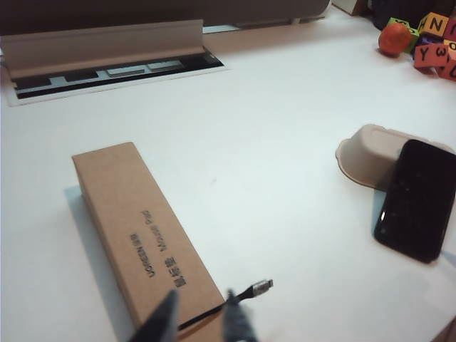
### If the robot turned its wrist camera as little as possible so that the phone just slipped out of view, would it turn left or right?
left

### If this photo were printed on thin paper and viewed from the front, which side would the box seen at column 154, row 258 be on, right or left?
left

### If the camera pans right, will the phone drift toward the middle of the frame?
yes

